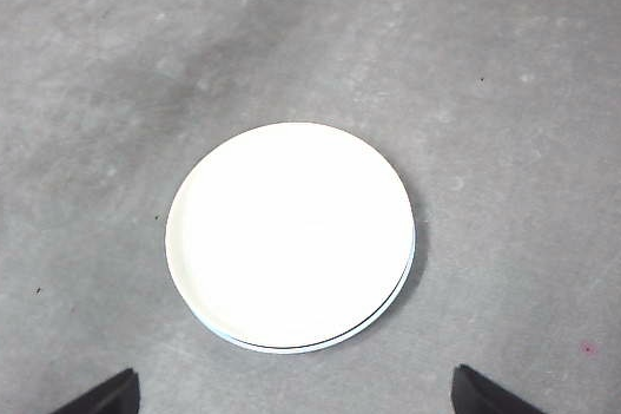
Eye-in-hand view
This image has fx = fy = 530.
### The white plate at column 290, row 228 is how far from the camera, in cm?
46.4

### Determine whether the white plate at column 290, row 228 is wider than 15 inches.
no

